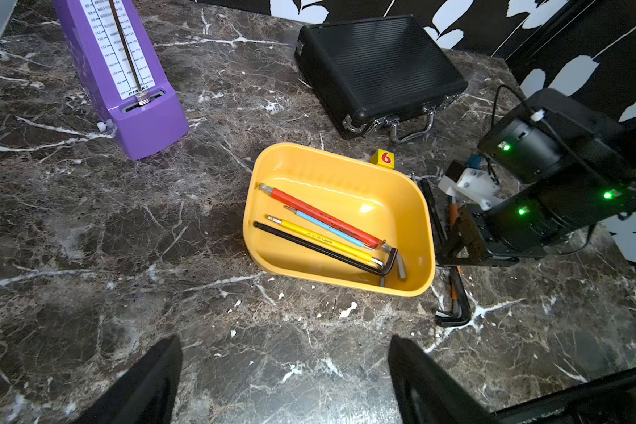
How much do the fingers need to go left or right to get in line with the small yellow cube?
15.2 centimeters to the right

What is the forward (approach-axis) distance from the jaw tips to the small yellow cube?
32.8 centimeters

